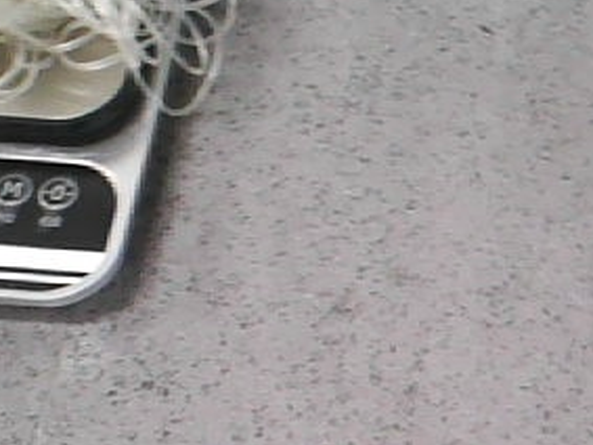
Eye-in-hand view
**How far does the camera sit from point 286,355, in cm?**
Approximately 32.0 centimetres

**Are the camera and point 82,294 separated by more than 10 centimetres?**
Yes

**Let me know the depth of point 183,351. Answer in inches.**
Approximately 12.7 inches

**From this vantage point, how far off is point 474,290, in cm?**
Approximately 32.8 centimetres

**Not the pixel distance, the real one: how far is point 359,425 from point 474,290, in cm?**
Approximately 5.9 centimetres

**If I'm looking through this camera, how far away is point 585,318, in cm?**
Approximately 31.9 centimetres

